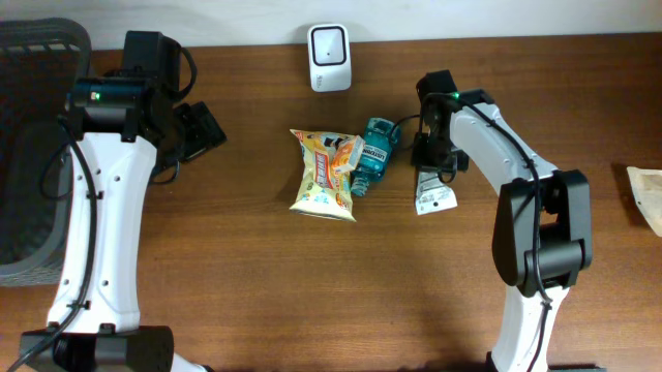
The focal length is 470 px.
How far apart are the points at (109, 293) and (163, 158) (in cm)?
22.6
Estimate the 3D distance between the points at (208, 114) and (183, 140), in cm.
7.1
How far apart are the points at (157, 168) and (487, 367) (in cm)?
56.7
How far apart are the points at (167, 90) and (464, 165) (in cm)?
53.1
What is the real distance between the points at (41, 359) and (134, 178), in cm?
17.0
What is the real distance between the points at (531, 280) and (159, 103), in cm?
44.3
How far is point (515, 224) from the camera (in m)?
0.511
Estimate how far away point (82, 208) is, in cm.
42.3
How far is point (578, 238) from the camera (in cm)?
52.3
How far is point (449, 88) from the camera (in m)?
0.761
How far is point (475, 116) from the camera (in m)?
0.643
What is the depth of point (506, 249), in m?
0.543
